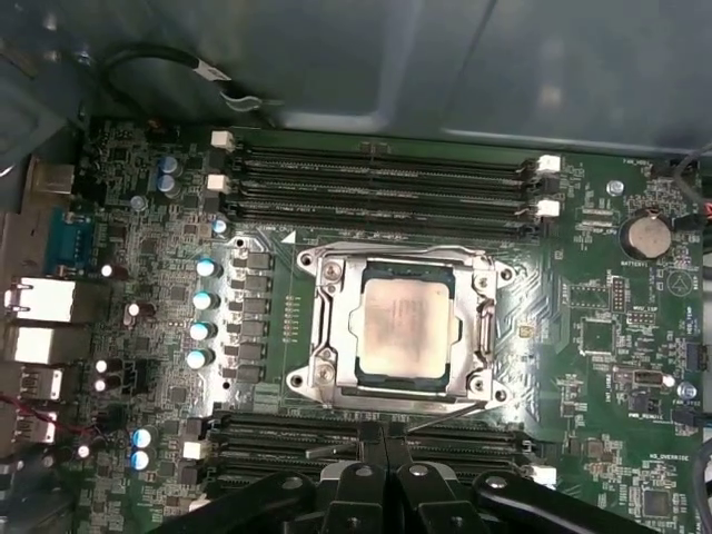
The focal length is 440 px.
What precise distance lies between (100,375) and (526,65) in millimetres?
212

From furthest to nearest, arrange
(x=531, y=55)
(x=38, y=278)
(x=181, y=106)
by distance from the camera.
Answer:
(x=181, y=106)
(x=38, y=278)
(x=531, y=55)

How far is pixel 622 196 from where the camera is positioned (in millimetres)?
213

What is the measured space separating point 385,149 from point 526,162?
66mm

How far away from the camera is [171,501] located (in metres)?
0.20

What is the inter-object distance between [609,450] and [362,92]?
0.640ft

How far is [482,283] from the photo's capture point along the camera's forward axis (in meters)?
0.20

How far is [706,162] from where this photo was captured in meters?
0.21

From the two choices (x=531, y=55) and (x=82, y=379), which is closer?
(x=531, y=55)

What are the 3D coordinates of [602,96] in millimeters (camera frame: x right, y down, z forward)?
(95, -67, 167)

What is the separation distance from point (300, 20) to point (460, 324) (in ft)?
0.45

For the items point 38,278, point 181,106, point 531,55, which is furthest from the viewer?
point 181,106

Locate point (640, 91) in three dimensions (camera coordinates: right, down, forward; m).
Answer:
(0.107, -0.067, 0.162)

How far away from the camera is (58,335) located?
17.8 centimetres

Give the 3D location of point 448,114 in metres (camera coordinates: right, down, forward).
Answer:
(0.042, -0.069, 0.191)

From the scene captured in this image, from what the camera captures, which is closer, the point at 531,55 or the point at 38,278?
the point at 531,55

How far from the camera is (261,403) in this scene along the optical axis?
20.1 centimetres

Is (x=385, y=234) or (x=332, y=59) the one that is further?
(x=385, y=234)

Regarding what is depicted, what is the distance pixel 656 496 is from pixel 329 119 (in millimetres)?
231

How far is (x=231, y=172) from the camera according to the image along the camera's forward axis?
20.1 centimetres

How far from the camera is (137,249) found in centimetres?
20.7

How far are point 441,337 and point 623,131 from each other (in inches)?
4.84

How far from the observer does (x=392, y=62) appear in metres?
0.16
